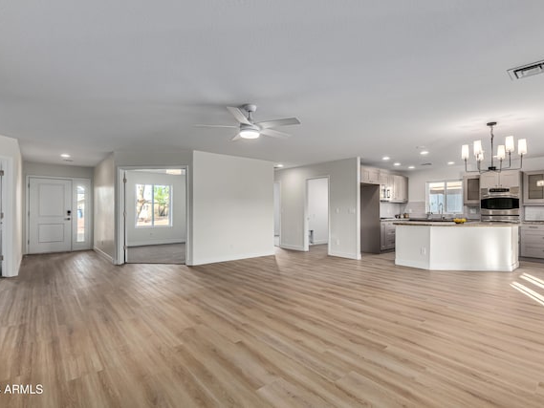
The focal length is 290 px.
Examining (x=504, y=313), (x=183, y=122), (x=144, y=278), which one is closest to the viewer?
(x=504, y=313)

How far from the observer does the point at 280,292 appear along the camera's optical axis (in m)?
4.25

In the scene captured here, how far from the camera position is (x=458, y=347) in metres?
2.51

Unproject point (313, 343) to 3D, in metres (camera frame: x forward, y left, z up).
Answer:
(2.64, -0.38, -1.28)

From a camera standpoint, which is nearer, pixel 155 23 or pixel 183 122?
pixel 155 23

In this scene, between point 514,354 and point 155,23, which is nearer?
point 155,23

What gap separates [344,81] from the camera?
2844 millimetres

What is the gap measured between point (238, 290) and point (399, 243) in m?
3.85

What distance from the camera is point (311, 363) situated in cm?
230

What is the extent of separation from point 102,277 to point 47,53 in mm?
4061

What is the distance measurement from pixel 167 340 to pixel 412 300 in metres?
3.04

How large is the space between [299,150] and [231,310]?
3780 millimetres

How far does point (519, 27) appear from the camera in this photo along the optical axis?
6.49 feet

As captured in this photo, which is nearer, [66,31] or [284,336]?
[66,31]

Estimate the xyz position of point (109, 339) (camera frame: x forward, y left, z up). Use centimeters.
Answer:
(280, 154, -129)

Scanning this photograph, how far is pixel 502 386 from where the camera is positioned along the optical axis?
6.40ft

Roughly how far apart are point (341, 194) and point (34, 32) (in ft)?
20.9

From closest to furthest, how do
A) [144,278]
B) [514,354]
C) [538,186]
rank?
[514,354]
[144,278]
[538,186]

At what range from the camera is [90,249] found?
8858 millimetres

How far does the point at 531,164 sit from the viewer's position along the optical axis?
716cm

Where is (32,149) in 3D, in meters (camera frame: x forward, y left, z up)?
(6.30, 5.07, 1.16)

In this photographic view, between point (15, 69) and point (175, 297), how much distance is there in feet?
9.96

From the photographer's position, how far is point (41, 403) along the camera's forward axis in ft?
6.23
